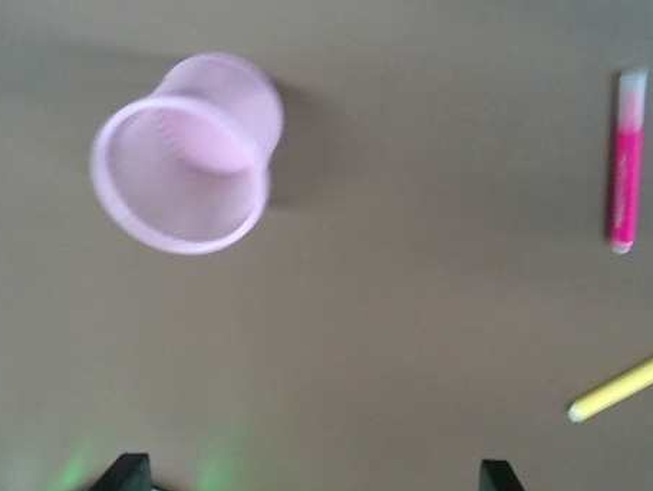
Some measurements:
1. Depth estimate for the point at x=352, y=109, please. Give it in centimetres.
37.2
2. How far back from the lens is the pink cup @ x=185, y=152? Give it in centimetres.
38.8
3. I'm trying to figure out how much farther back the point at x=287, y=437 is than the point at x=83, y=128. Any idea? Give it in centimetres.
16.4
4. Report the depth value at the pink marker @ x=626, y=160. Give it in centimetres.
37.3
5. Determine whether the point at x=280, y=375 or the point at x=366, y=33 is closer to the camera.
point at x=366, y=33
6. If I'm looking through this camera, how far away is the point at x=249, y=272? Give it in centimetres.
44.7
7. I want to know how far the pink marker @ x=626, y=160 is from the pink cup @ x=185, y=152. Give it in centimetres.
30.0
8. Compute the norm of the vector from the point at x=495, y=487 to the point at x=287, y=437. Give it in centimetres.
45.5
